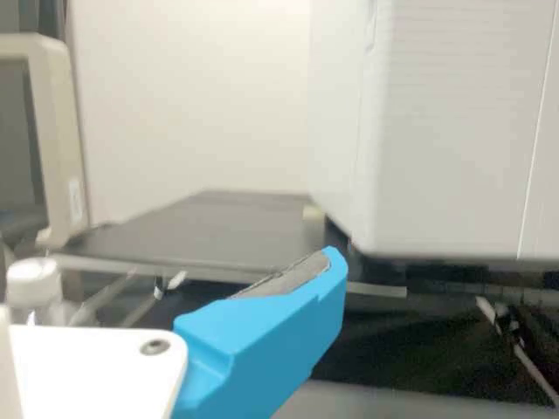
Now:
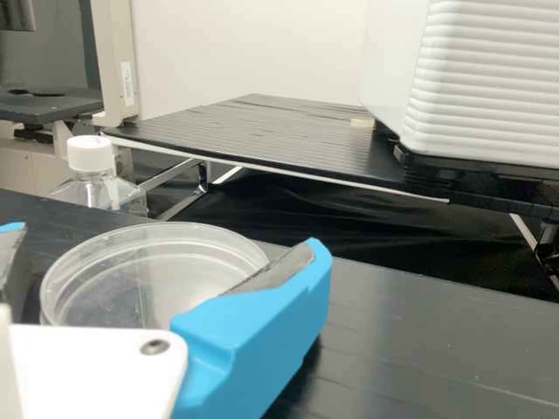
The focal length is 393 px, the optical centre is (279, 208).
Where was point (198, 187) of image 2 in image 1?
[152, 294]
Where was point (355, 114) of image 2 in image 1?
[306, 204]
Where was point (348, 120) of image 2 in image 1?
[300, 210]
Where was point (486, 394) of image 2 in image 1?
out of view
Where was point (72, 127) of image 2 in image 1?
[14, 248]
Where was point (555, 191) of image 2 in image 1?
[502, 271]
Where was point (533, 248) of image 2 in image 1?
[492, 320]
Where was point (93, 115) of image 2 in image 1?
[38, 234]
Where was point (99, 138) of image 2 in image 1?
[43, 261]
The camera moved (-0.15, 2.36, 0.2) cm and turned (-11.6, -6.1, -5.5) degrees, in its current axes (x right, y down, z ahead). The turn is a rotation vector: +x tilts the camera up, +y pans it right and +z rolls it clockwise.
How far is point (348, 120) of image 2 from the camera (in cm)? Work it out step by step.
Match in image 1: (300, 210)
Lens distortion: small
Without the rotation = (300, 210) rotated by (11.6, 6.1, 5.5) degrees = (347, 133)
Shift in y = 133 − 120 = 13 px
Pixels from centre = 133 − 208 = -75 px
Depth = (focal length × move down − pixels from centre × move ahead) / shift = (393 × 2.36 − (-75) × 0.2) / 13 = (927.48 − (-15)) / 13 = 942.48 / 13 = 72.5 cm
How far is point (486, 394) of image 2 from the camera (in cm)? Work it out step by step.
Match in image 1: out of view, so can't triangulate
Depth by eye ≈ 15.2 cm
